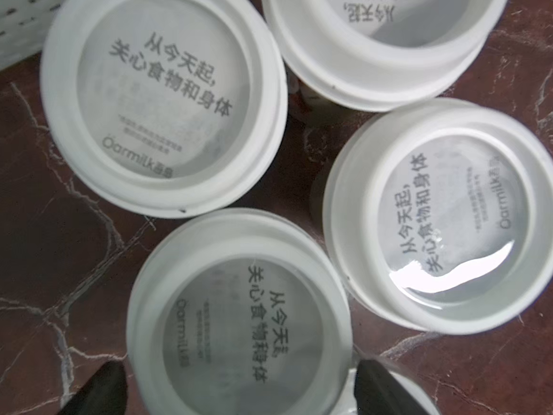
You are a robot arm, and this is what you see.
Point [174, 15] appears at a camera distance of 9.0 centimeters.
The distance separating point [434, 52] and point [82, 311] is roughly 18.2 centimeters.
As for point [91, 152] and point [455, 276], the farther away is point [455, 276].
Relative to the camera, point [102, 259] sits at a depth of 15.8 centimeters.
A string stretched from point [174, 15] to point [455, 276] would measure 11.9 centimeters.
